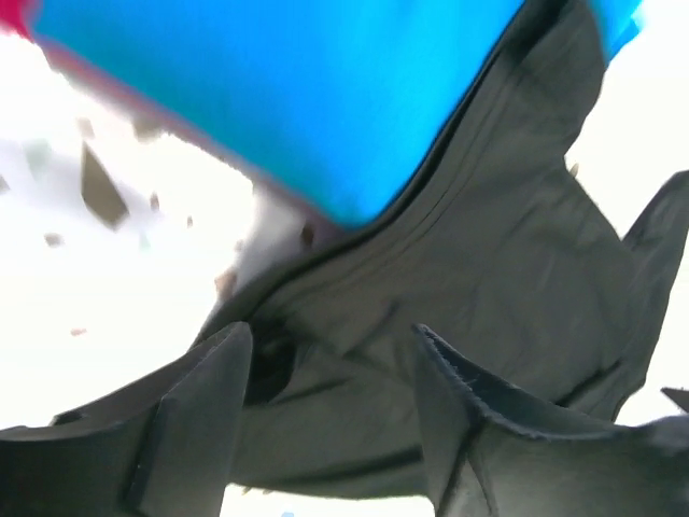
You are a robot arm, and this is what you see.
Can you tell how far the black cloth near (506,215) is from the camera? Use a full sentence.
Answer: Measured from the camera, the black cloth near (506,215) is 0.320 metres away.
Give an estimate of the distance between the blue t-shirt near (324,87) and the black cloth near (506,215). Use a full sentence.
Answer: The real-world distance between the blue t-shirt near (324,87) and the black cloth near (506,215) is approximately 0.221 metres.
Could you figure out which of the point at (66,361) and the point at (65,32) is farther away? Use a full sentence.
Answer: Of the point at (66,361) and the point at (65,32), the camera is farther from the point at (66,361).
